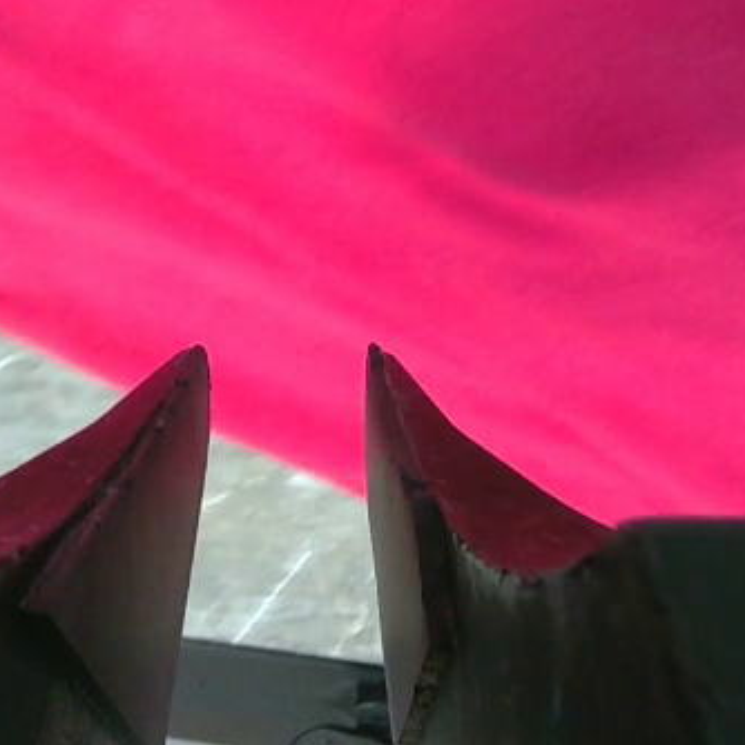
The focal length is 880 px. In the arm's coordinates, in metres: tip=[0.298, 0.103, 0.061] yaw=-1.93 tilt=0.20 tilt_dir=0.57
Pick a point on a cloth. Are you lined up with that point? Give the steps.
Cloth: pixel (317, 65)
Going straight down, the gripper lands at: (328, 192)
Offset right in the image ~ -0.003 m
Offset up in the image ~ 0.029 m
Image right, in the arm's axes = (cos(yaw), sin(yaw)) = (cos(-1.93), sin(-1.93)) = (-0.352, -0.936)
Image up, in the arm's axes = (-sin(yaw), cos(yaw)) = (0.936, -0.352)
Move = offset right * image right + offset up * image up = -0.003 * (-0.352, -0.936) + 0.029 * (0.936, -0.352) = (0.028, -0.007) m
New position = tip + move = (0.298, 0.103) + (0.028, -0.007) = (0.326, 0.096) m
Distance to move = sqrt(0.028**2 + (-0.007)**2) = 0.029 m
Lined up (within 0.02 m)? 0.029 >= 0.02, so no
